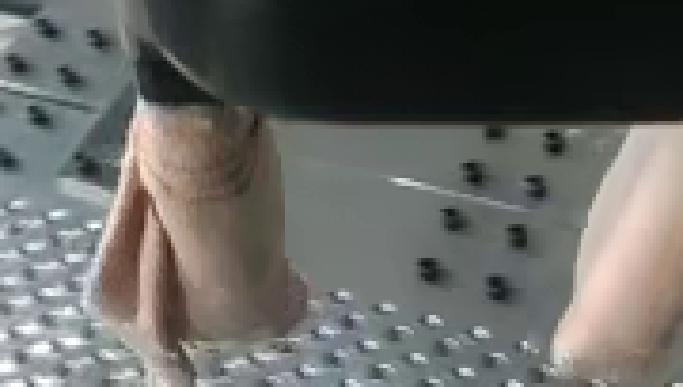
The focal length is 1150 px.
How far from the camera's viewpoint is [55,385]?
1.517 ft

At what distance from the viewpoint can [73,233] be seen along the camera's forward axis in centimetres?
51.7

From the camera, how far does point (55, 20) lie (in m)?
0.620

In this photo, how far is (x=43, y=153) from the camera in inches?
21.81

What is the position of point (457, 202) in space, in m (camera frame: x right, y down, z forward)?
(0.052, 0.004, 0.511)

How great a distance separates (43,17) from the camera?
24.60 inches

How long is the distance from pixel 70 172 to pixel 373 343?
17.1 cm

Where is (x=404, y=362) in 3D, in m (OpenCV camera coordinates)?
(0.025, 0.067, 0.457)

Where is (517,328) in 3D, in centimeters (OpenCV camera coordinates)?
(7.1, 5.5, 46.3)

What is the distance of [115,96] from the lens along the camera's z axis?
572 mm

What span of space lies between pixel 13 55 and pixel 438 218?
0.248 m

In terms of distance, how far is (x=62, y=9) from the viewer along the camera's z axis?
627 mm

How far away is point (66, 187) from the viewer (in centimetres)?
53.4

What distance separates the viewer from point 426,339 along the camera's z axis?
1.518 feet
